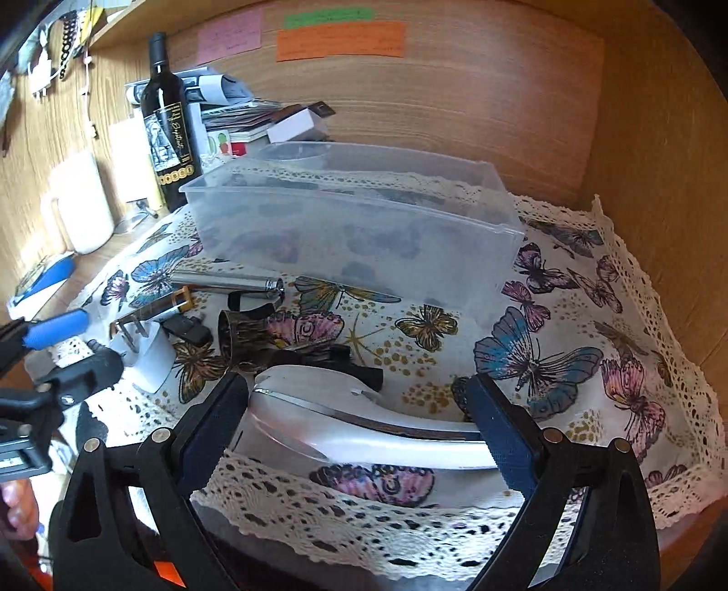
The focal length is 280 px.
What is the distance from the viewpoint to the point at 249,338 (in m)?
0.157

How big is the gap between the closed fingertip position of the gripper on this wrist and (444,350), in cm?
6.4

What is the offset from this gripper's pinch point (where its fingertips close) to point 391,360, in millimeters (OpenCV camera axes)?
(19, -2, 31)

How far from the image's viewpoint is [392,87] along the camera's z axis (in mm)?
325

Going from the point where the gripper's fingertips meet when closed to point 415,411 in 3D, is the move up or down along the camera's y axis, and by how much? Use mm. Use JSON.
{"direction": "down", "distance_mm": 20}

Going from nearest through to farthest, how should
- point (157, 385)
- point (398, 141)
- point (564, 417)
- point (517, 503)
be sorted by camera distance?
point (517, 503) < point (564, 417) < point (157, 385) < point (398, 141)

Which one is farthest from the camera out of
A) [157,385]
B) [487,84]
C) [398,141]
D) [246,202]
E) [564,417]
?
[398,141]

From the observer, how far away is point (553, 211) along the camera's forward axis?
30.3 cm

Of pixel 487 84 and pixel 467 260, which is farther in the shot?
pixel 487 84

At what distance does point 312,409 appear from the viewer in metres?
0.102

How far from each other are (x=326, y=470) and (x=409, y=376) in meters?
0.069

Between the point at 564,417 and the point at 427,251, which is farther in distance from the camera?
the point at 427,251

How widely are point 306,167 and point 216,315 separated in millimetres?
246

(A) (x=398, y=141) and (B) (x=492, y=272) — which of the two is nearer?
(B) (x=492, y=272)

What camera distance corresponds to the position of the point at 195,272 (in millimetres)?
214

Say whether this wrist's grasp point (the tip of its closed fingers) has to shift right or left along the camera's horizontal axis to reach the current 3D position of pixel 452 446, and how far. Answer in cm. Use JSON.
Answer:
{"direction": "right", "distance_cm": 3.6}

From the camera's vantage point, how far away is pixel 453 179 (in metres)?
0.268

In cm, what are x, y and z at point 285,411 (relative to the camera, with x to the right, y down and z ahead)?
(-2.8, 4.3, 10.2)

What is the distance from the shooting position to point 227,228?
0.669 feet

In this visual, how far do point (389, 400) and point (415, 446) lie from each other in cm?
4.6

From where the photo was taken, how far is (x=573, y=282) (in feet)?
0.698

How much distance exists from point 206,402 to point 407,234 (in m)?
0.135

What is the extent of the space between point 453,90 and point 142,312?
45.7 centimetres

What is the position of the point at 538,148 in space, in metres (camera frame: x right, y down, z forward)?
(0.279, -0.235, 0.315)

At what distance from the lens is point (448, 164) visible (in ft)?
0.840

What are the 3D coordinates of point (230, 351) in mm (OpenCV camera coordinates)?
(-78, 31, 159)

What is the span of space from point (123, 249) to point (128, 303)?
0.522 ft
